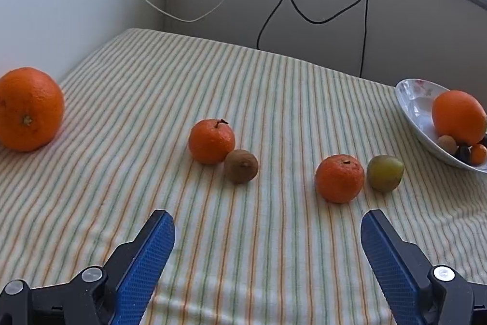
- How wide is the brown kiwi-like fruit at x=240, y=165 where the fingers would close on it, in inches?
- It's about 1.0 inches across.
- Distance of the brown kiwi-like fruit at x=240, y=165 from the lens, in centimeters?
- Around 21.1 centimeters.
